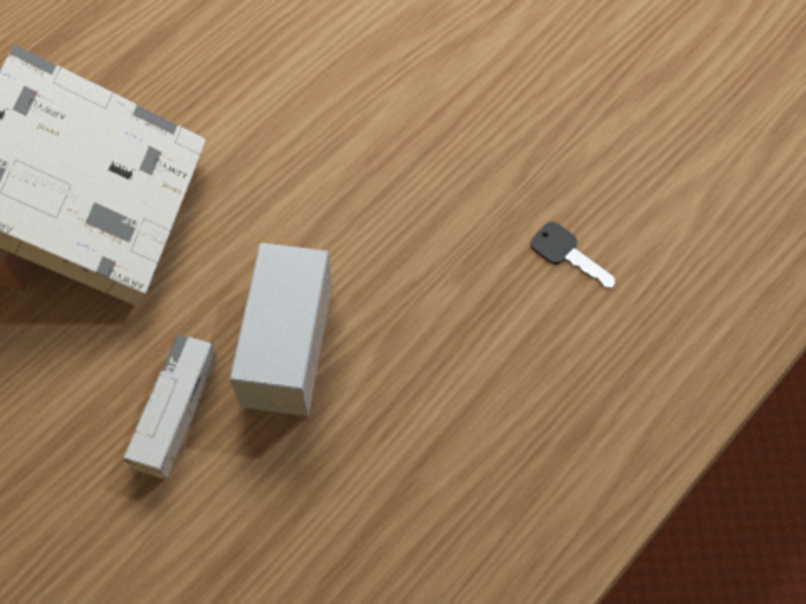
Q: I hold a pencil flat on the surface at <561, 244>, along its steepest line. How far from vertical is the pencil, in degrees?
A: 90
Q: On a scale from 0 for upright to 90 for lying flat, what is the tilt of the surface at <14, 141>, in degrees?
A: 61
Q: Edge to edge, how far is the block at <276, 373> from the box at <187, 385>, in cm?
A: 1.9
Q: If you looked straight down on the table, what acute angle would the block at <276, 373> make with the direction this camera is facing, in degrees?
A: 6
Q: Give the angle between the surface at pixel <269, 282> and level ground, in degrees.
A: 0
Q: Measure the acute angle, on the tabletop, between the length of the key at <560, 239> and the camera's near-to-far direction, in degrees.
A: 50
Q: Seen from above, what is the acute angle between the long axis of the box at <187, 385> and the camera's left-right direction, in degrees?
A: 73
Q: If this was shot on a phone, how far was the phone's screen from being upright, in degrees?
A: 65
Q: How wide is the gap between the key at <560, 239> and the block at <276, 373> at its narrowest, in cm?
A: 12.2
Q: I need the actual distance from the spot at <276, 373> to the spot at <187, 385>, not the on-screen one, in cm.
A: 5.6
